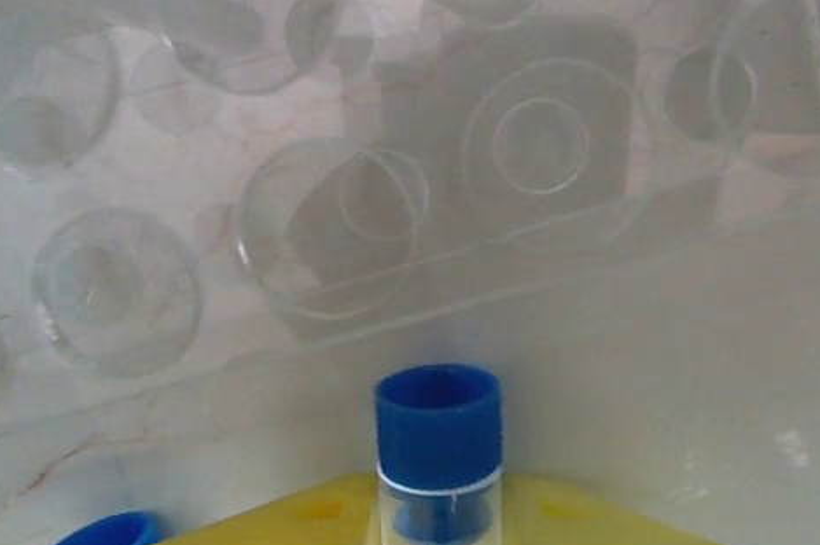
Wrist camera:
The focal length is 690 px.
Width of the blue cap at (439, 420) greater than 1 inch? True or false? false
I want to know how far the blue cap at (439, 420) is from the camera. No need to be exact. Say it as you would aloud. three inches
